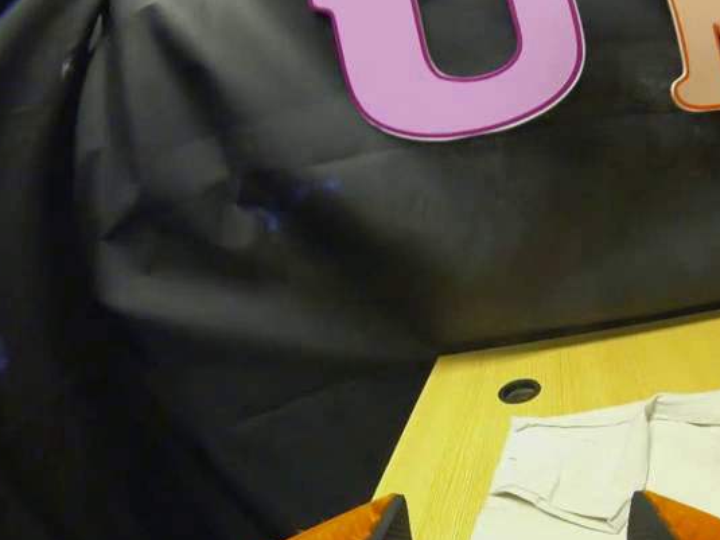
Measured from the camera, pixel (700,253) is four hundred twelve millimetres away.
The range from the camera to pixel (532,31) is three hundred eighty millimetres.
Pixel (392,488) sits three hundred seventy-four millimetres from the camera.
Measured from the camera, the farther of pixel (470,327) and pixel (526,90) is pixel (470,327).
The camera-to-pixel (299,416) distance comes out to six hundred eighteen millimetres.
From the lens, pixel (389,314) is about five hundred fifty-eight millimetres away.
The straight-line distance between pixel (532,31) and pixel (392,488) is five hundred sixty millimetres.
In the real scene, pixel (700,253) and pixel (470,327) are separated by three hundred twenty-five millimetres, point to point.
